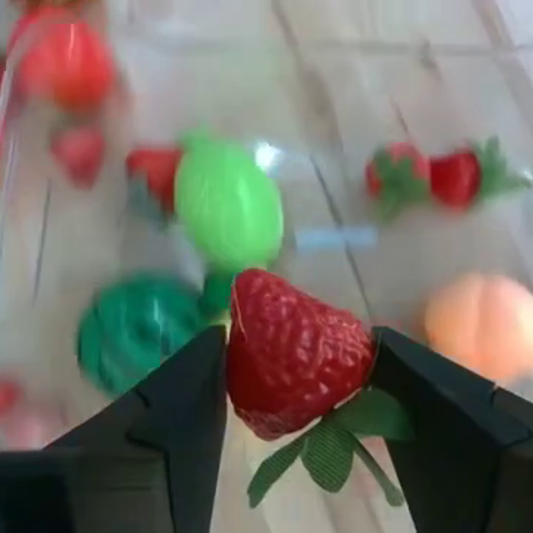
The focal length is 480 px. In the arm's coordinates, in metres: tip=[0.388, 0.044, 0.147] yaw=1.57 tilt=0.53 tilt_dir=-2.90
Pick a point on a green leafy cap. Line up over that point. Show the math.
Green leafy cap: at (326, 453)
Spot straight below the gripper: (312, 348)
Offset right in the picture ~ 0.003 m
Offset up in the picture ~ -0.021 m
Picture right, in the arm's axes = (cos(yaw), sin(yaw)) = (cos(1.57), sin(1.57)) = (0.001, 1.000)
Picture up, in the arm's axes = (-sin(yaw), cos(yaw)) = (-1.000, 0.001)
Move = offset right * picture right + offset up * picture up = 0.003 * (0.001, 1.000) + (-0.021) * (-1.000, 0.001) = (0.021, 0.003) m
Goal = tip + move = (0.388, 0.044) + (0.021, 0.003) = (0.409, 0.047) m
Distance to move = sqrt(0.021**2 + 0.003**2) = 0.021 m
Lined up before moving (within 0.02 m)? 0.021 >= 0.02, so no
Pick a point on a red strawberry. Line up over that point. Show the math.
Red strawberry: at (296, 348)
Spot straight below the gripper: (312, 348)
Offset right in the picture ~ -0.002 m
Offset up in the picture ~ 0.000 m
Picture right, in the arm's axes = (cos(yaw), sin(yaw)) = (cos(1.57), sin(1.57)) = (0.001, 1.000)
Picture up, in the arm's axes = (-sin(yaw), cos(yaw)) = (-1.000, 0.001)
Move = offset right * picture right + offset up * picture up = -0.002 * (0.001, 1.000) + 0.000 * (-1.000, 0.001) = (0.000, -0.002) m
Goal = tip + move = (0.388, 0.044) + (0.000, -0.002) = (0.388, 0.042) m
Distance to move = sqrt(0.000**2 + (-0.002)**2) = 0.002 m
Lined up before moving (within 0.02 m)? 0.002 < 0.02, so yes
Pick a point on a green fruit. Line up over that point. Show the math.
Green fruit: at (228, 200)
Spot straight below the gripper: (312, 348)
Offset right in the picture ~ -0.042 m
Offset up in the picture ~ 0.067 m
Picture right, in the arm's axes = (cos(yaw), sin(yaw)) = (cos(1.57), sin(1.57)) = (0.001, 1.000)
Picture up, in the arm's axes = (-sin(yaw), cos(yaw)) = (-1.000, 0.001)
Move = offset right * picture right + offset up * picture up = -0.042 * (0.001, 1.000) + 0.067 * (-1.000, 0.001) = (-0.067, -0.042) m
Goal = tip + move = (0.388, 0.044) + (-0.067, -0.042) = (0.321, 0.002) m
Distance to move = sqrt((-0.067)**2 + (-0.042)**2) = 0.079 m
Lined up before moving (within 0.02 m)? 0.079 >= 0.02, so no
